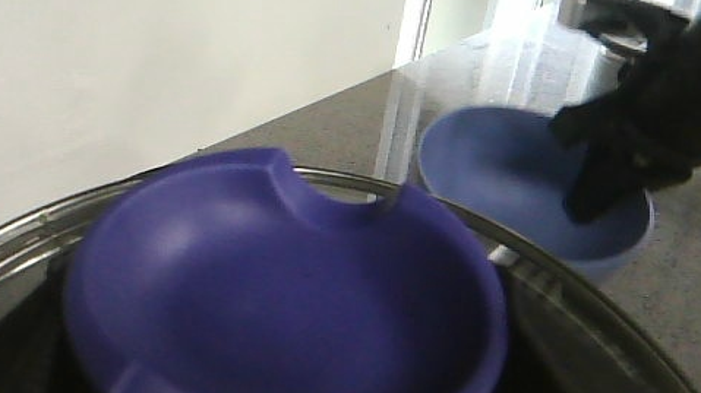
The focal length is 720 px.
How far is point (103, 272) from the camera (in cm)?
9.9
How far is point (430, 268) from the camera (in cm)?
10.7
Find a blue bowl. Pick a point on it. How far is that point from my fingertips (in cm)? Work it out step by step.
Where the fingertips would meet: at (283, 302), depth ≈ 11.6 cm
Blue bowl: at (274, 327), depth ≈ 10.3 cm
Forward = object depth - fingertip depth = 10.3 - 11.6 = -1.3 cm
Right of the fingertips ≈ -0.1 cm
Down from the fingertips ≈ 0.0 cm
Straight-line distance = √(forward² + right² + down²) = √((-1.3)² + (-0.1)² + 0.0²) = 1.3 cm
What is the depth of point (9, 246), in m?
0.164
